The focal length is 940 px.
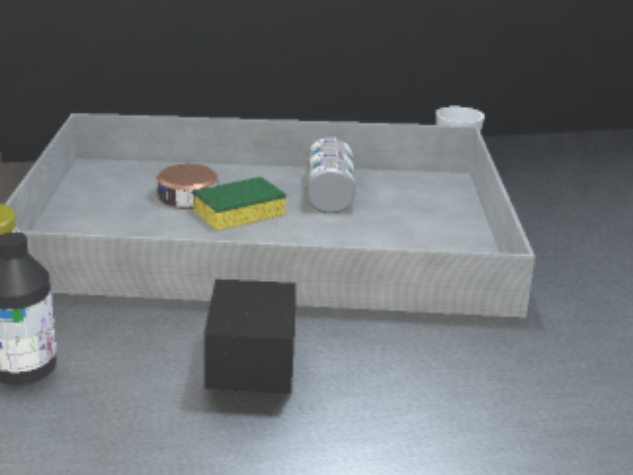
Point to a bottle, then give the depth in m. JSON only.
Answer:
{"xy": [18, 313], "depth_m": 0.862}

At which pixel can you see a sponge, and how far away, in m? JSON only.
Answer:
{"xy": [239, 202], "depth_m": 1.212}

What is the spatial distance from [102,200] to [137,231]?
0.367ft

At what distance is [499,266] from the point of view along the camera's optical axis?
103.2 cm

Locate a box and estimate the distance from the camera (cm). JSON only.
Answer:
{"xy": [251, 337], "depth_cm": 88.2}

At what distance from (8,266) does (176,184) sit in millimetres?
414

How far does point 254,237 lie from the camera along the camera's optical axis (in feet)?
3.916

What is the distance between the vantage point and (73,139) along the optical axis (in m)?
1.375

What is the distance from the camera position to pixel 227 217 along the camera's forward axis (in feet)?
3.950

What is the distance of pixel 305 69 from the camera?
1.772 metres

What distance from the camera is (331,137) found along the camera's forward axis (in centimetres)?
133.7

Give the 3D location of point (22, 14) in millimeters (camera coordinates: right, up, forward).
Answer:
(-520, 394, 1597)

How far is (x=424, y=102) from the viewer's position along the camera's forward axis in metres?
1.863

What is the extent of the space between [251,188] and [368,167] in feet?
0.753

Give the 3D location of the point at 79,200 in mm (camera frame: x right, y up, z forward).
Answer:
(-327, 50, 1270)

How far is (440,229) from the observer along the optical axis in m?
1.238

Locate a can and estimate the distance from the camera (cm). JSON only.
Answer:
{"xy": [331, 176], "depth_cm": 123.8}

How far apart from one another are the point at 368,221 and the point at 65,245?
0.414 meters

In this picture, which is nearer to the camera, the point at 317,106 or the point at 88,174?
the point at 88,174
